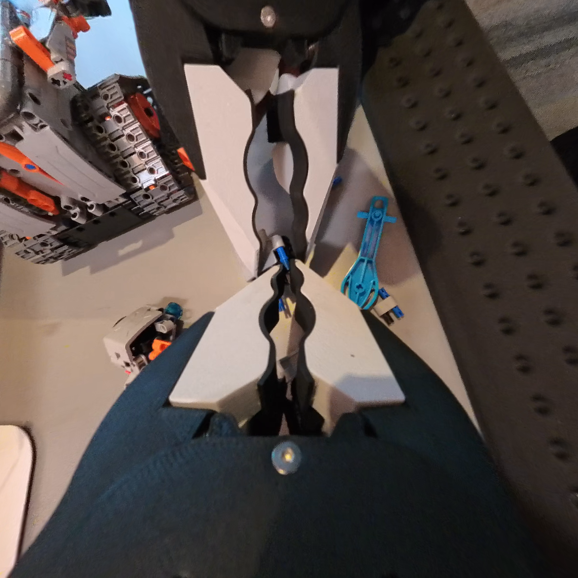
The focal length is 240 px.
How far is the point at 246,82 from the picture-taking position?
12.1 cm

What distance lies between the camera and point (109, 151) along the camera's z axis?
179 mm

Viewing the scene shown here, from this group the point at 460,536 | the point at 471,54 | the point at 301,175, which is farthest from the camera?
the point at 471,54

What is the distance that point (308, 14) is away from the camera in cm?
9.7

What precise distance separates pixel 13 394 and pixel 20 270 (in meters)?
0.123

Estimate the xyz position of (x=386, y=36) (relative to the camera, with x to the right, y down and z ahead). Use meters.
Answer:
(0.081, -0.211, 0.203)

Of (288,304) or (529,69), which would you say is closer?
(288,304)

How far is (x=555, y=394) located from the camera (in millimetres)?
131

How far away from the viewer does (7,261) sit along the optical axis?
258mm

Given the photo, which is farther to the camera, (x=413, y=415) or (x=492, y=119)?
(x=492, y=119)

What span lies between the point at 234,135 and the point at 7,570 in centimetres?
34.2

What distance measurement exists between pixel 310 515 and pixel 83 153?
234mm

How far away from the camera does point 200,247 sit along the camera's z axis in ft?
0.713

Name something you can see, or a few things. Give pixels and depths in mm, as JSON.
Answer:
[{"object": "pale table", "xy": [94, 287], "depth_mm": 229}, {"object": "thin blue pin", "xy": [283, 257], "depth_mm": 149}]

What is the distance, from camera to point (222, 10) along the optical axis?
0.087m

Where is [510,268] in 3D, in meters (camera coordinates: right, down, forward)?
(0.135, -0.012, 0.148)

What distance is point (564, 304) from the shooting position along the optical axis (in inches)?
5.45

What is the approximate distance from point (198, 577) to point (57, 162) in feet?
0.692
